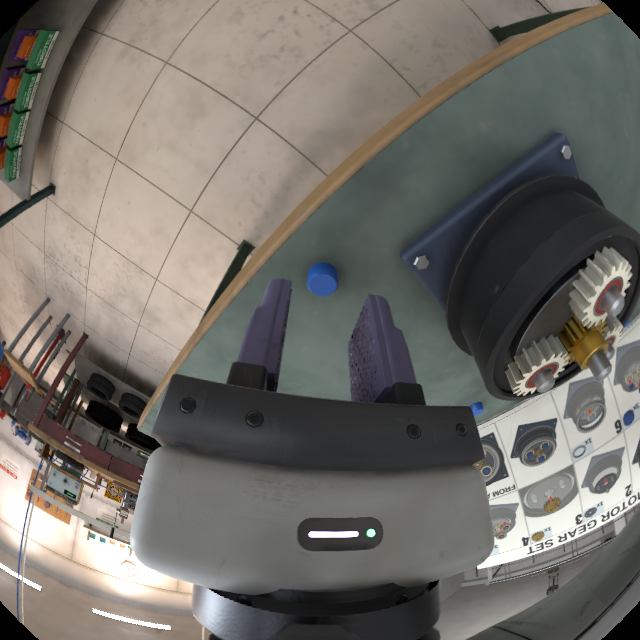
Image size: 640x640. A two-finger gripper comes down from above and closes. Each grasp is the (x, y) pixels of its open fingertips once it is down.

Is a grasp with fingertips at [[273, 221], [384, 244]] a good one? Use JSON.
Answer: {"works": false, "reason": "misses"}

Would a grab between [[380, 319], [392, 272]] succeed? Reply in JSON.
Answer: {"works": false, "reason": "misses"}

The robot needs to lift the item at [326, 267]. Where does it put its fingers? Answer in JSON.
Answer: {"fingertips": [[289, 275], [355, 277]]}

